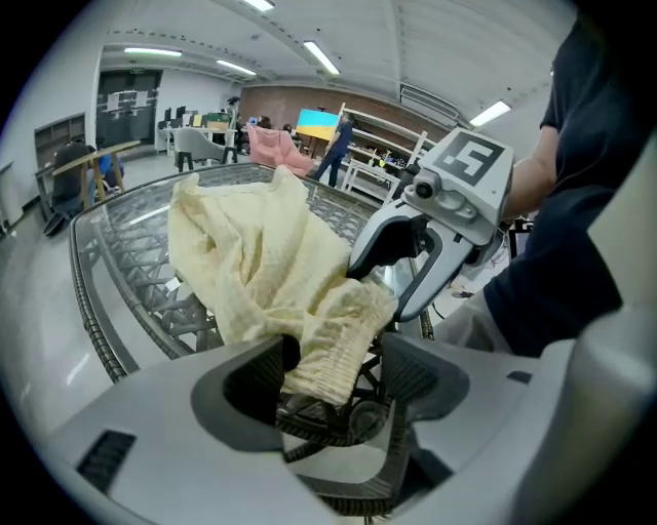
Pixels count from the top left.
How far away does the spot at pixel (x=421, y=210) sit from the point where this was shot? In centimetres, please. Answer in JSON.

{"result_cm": 14.4}

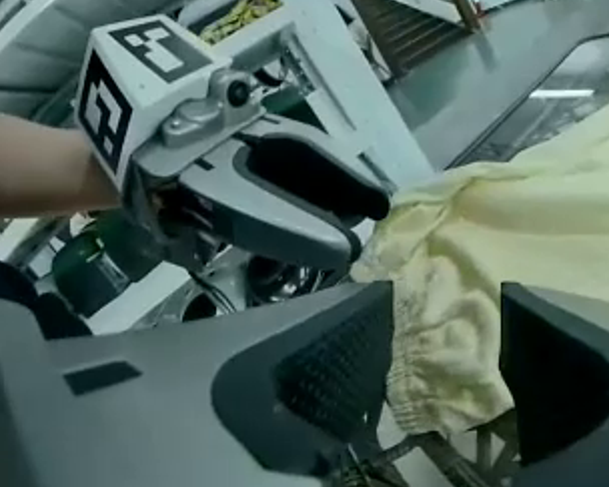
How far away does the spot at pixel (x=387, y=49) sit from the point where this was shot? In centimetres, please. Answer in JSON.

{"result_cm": 284.2}

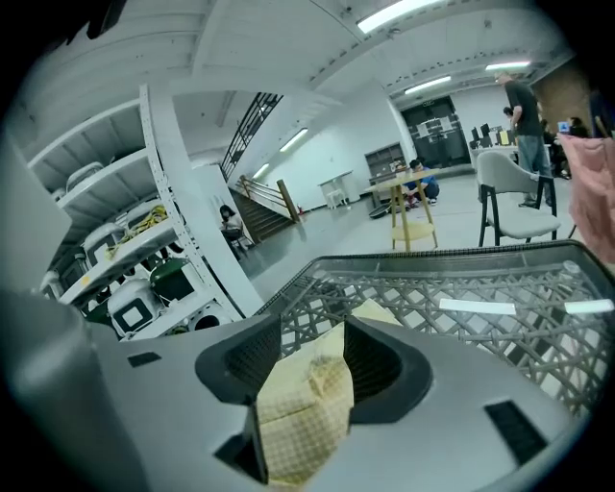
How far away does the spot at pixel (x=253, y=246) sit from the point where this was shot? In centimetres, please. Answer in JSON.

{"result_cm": 327.3}

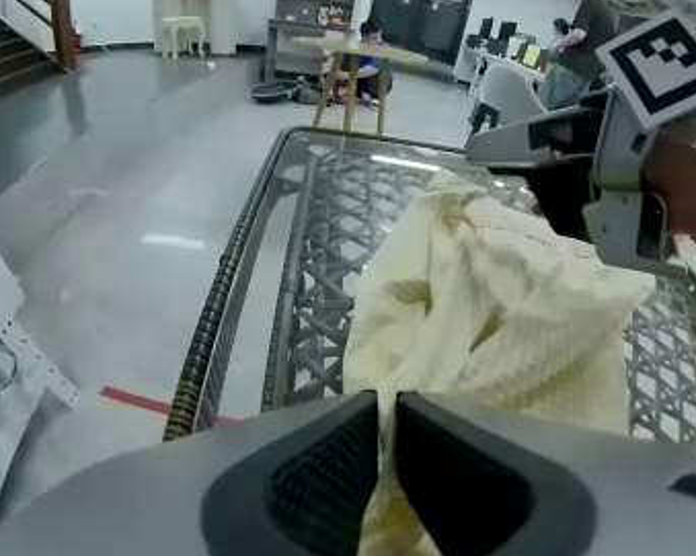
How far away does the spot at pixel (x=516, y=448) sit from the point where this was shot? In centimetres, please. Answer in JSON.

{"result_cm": 6.5}

